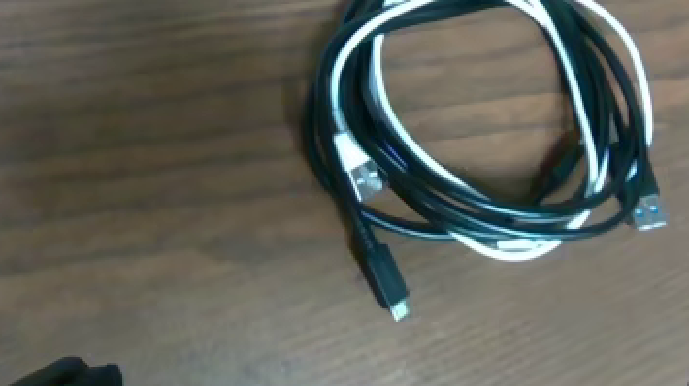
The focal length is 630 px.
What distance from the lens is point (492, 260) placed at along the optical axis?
0.792ft

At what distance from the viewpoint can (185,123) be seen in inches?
8.89

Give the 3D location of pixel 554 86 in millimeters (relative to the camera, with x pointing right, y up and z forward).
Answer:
(91, 47, 266)

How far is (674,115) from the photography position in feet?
0.915

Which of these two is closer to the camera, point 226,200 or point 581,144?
point 226,200

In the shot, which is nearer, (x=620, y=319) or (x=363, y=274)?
(x=363, y=274)

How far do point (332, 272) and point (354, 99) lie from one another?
0.202 feet

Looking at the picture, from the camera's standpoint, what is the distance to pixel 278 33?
0.792 ft

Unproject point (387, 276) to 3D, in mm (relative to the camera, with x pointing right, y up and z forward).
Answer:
(15, -29, 222)

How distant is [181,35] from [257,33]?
0.027 meters

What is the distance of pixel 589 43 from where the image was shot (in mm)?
267

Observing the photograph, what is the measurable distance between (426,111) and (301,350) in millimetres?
102

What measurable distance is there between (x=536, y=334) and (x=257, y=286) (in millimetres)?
108

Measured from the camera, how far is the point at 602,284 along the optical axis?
9.88 inches

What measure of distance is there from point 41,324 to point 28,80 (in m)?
0.079

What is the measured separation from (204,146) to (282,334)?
0.070 m

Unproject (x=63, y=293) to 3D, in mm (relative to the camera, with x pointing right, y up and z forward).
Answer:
(-86, -31, 206)

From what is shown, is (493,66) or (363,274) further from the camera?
(493,66)

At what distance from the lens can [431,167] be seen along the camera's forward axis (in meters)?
0.221

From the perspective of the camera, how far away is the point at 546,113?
26.2 centimetres

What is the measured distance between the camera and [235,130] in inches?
9.03
